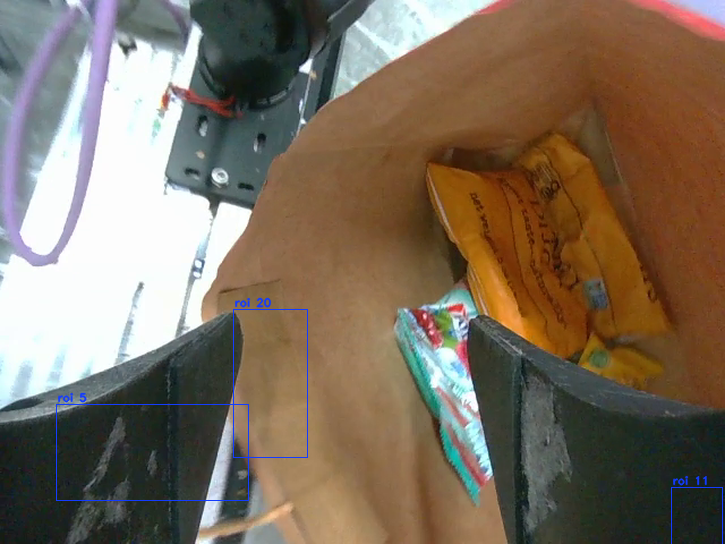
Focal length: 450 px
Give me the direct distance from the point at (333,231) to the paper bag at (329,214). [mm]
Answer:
14
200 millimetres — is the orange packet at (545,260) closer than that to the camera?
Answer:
no
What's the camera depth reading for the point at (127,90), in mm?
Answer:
294
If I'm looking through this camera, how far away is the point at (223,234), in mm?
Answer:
302
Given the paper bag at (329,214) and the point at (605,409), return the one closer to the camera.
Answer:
point at (605,409)
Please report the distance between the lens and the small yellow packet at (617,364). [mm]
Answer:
334
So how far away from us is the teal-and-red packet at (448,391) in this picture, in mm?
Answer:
301
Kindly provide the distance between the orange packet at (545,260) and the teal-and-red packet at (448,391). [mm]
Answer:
126
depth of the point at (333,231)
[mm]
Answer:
281
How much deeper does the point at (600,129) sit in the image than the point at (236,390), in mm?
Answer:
121
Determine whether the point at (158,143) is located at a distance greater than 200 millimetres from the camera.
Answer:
yes
